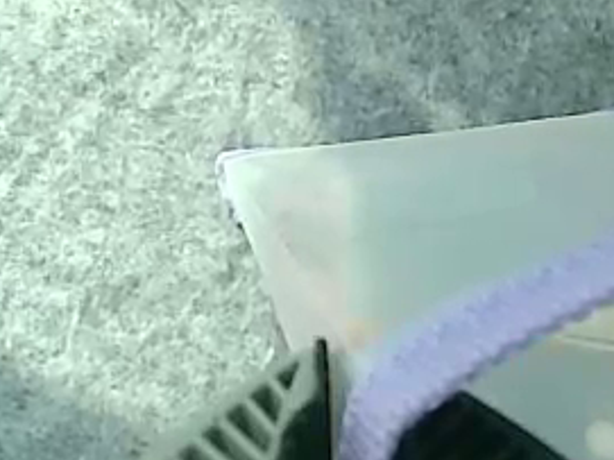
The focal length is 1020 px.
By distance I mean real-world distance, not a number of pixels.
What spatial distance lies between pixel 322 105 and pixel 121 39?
6.0 centimetres

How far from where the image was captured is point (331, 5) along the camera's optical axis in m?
0.309

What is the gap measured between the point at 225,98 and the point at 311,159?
0.100 ft

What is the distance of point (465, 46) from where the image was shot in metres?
0.315

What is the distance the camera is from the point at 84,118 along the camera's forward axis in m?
0.295

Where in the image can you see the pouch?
(601, 234)

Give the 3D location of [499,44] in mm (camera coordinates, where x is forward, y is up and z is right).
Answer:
(316, 59, 60)

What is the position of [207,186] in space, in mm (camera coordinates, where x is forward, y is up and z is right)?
(299, 12, -28)

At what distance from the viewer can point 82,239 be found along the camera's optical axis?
293mm

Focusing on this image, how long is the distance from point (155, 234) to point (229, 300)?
0.028m

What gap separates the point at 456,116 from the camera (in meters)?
0.312

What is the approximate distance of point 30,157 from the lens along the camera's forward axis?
0.292m

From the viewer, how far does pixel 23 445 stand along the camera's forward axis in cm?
28.6

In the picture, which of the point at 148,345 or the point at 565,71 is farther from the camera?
the point at 565,71

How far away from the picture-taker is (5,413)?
0.286 metres
